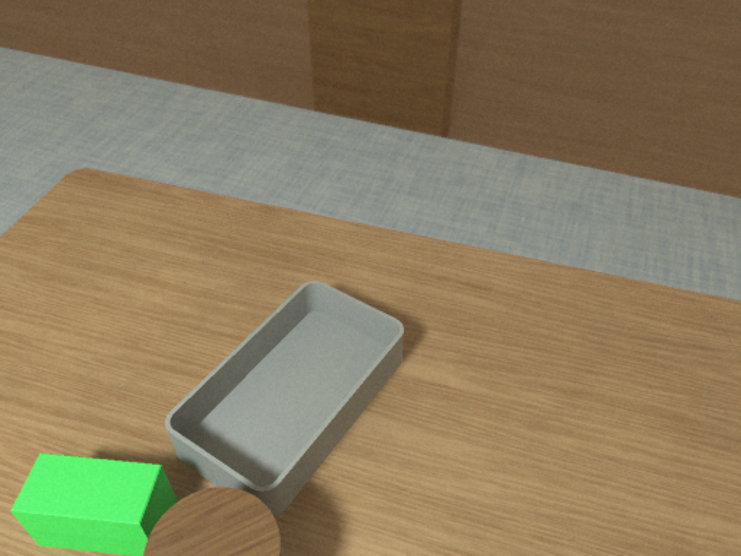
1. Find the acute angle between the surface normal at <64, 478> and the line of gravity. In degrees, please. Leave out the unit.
0
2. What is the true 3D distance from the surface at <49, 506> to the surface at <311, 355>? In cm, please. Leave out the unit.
15.5
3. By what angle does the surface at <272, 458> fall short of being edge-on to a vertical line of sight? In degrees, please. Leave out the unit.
90
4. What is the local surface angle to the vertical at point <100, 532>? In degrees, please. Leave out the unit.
0
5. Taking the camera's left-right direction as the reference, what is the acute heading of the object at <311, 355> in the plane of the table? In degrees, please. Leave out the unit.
56
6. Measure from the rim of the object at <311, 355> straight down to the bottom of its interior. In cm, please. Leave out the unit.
2.4
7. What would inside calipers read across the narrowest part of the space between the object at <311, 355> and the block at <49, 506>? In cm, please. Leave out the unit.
1.7
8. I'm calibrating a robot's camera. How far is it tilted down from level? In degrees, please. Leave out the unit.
45
